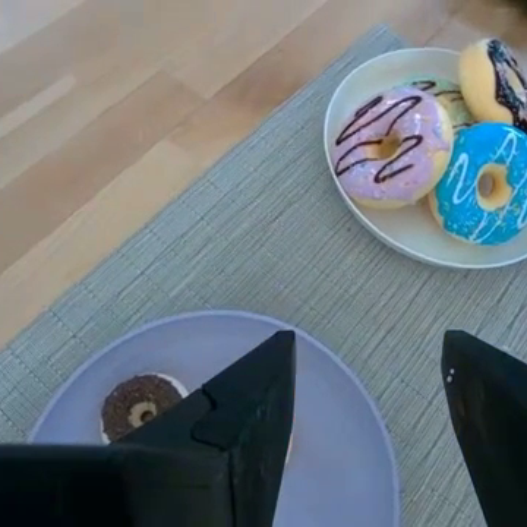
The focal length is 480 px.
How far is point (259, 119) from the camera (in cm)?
36.5
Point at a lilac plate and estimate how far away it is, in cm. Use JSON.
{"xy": [322, 441], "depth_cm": 27.3}
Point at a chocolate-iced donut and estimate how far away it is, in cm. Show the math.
Pixel: (496, 79)
Edge pixels: (474, 42), (509, 121)
Apparent size = √((509 − 474)² + (121 − 42)²) = 86 px
Real size ≈ 6.2 cm
Distance from the camera = focal length × real size / apparent size = 480 × 6.2 / 86 = 34.6 cm
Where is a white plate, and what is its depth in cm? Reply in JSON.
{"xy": [425, 239], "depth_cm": 33.2}
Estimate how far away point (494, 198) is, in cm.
31.7
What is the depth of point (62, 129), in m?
0.341
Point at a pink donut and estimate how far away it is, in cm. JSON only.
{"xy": [391, 145], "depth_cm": 32.2}
